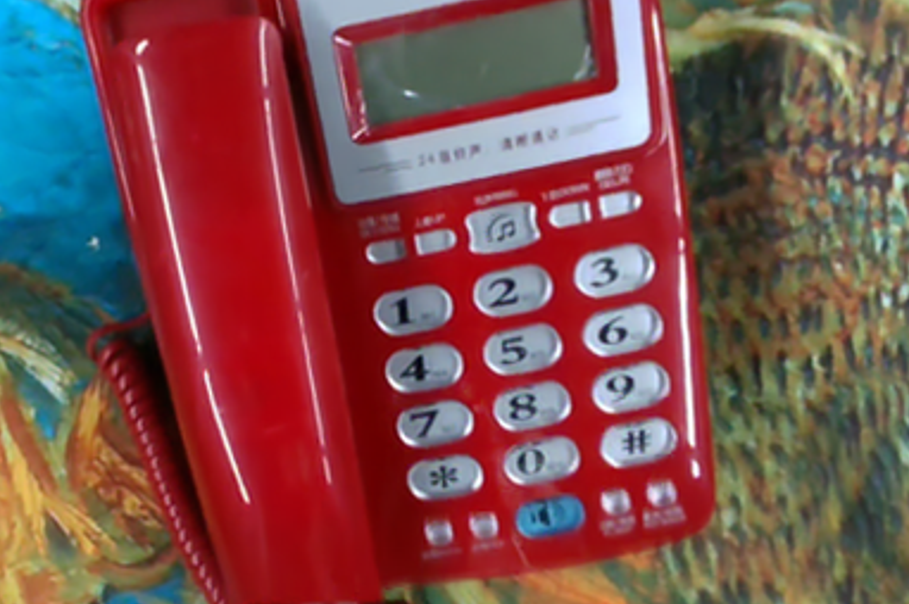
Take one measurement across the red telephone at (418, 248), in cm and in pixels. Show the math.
Physical size ≈ 15.9 cm
Opposite edges: (145, 294), (683, 204)
Apparent size = √((683 − 145)² + (294 − 204)²) = 545 px
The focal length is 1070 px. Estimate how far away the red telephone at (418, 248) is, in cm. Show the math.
Distance = focal length × physical size / apparent size = 1070 × 15.9 / 545 = 31.2 cm
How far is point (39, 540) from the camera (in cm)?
37.6
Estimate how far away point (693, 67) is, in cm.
35.3
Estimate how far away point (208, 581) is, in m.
0.363
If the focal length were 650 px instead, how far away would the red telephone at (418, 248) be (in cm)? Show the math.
Distance = focal length × physical size / apparent size = 650 × 15.9 / 545 = 19.0 cm
